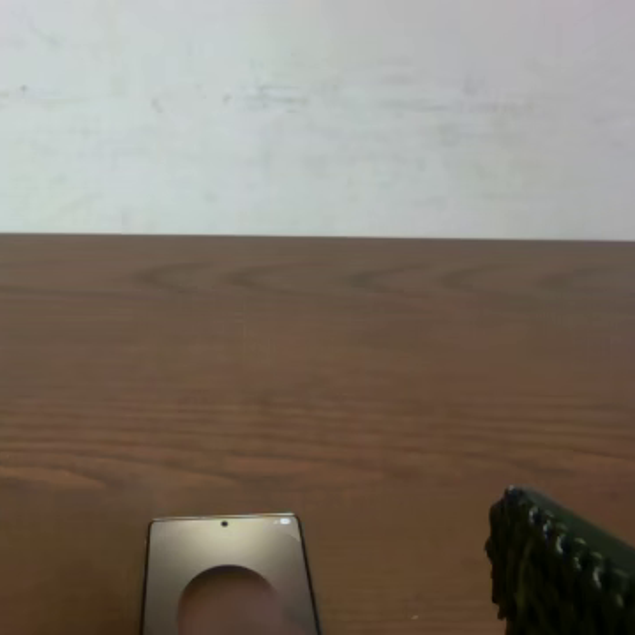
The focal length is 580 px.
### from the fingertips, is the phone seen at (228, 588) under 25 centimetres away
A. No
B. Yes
B.

